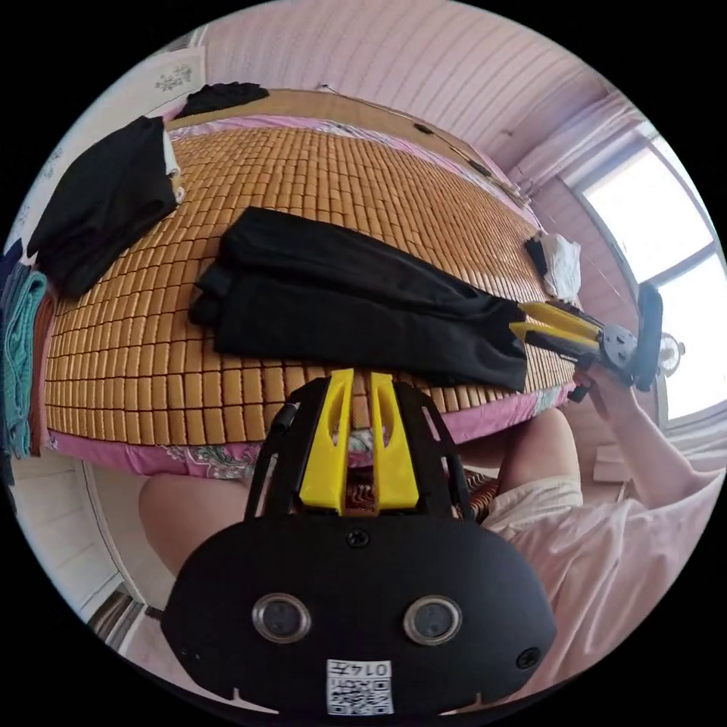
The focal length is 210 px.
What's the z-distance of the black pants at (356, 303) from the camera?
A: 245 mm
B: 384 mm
A

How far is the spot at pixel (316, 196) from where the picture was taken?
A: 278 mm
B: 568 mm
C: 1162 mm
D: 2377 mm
A

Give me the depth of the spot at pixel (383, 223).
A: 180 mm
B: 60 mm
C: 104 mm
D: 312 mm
D

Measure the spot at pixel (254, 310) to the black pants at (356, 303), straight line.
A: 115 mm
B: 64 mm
A

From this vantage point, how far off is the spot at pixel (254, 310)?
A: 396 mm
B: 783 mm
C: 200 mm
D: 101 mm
C

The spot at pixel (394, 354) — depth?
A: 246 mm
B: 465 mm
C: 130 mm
A

